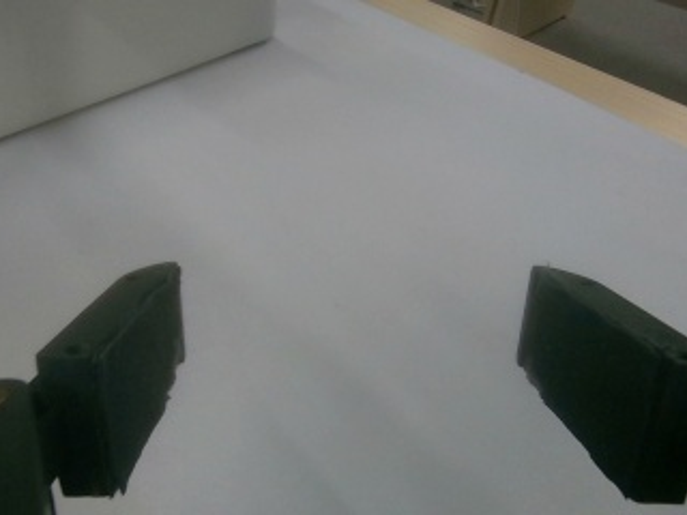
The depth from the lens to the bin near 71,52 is 29.6cm.
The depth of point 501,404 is 20.7cm.
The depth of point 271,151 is 31.0cm.
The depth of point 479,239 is 26.8cm.
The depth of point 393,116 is 34.3cm.
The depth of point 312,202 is 28.1cm.
